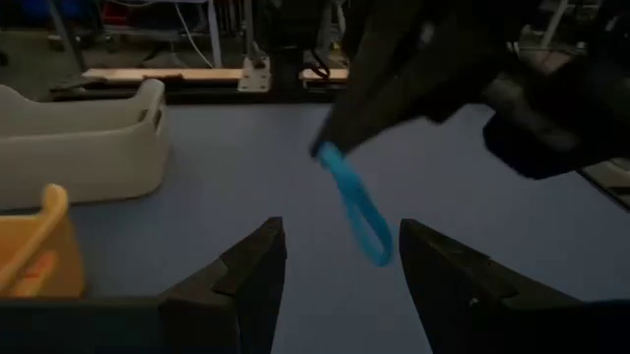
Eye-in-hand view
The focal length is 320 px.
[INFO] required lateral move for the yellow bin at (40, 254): left
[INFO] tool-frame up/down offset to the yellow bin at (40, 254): 0.049 meters down
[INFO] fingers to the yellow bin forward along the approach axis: 0.062 meters
